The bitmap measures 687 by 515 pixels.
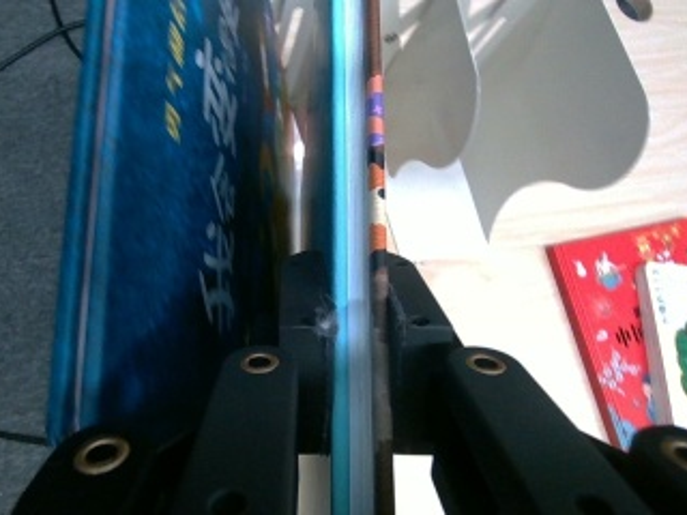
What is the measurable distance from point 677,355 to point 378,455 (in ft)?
1.467

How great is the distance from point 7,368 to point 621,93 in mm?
1025

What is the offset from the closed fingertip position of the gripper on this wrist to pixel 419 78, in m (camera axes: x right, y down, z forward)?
(0.052, -0.130, 0.211)

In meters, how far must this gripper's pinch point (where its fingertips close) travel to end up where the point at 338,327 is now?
0.032

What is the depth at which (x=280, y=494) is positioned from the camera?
0.159 ft

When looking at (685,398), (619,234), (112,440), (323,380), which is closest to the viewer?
(112,440)

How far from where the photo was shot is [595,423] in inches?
16.19

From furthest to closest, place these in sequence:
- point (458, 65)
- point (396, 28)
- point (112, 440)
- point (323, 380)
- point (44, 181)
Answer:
point (44, 181), point (396, 28), point (458, 65), point (323, 380), point (112, 440)

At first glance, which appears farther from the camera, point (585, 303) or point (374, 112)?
point (585, 303)

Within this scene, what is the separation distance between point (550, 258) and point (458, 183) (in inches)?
4.22

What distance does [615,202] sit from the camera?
1.567 feet

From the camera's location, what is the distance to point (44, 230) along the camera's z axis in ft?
2.990

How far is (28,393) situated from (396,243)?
829 mm

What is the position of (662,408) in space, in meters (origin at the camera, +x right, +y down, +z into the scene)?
(0.265, 0.127, 0.412)

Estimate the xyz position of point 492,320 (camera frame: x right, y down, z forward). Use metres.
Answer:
(0.125, 0.054, 0.406)

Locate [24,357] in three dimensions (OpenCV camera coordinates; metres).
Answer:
(-0.619, 0.194, 0.849)

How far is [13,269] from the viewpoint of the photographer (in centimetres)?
88.0

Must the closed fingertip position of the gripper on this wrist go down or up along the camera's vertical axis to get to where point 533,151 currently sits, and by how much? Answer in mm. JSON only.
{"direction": "up", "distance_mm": 85}

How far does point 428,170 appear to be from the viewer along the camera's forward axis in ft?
1.384

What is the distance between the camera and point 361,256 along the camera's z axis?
0.086 meters

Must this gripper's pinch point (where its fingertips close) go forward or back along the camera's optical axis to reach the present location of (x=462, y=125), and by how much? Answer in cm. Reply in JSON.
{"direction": "forward", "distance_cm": 16.9}

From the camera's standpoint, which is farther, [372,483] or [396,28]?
[396,28]

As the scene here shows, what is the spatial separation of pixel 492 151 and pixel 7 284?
0.934 m

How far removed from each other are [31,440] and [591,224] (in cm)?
97.1

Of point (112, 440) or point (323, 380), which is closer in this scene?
point (112, 440)

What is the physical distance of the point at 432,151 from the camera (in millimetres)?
322

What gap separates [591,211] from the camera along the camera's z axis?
1.528ft
